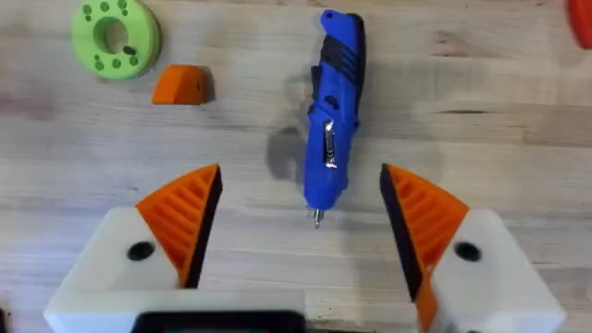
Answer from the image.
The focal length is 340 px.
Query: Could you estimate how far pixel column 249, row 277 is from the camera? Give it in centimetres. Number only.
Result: 41.7
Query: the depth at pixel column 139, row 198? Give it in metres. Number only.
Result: 0.405
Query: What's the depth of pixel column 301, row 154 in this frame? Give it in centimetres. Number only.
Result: 38.8
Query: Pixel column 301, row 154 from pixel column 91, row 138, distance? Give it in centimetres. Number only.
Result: 24.5
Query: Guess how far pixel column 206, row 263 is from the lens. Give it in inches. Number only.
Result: 16.4
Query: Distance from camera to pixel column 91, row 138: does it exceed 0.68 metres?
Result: No
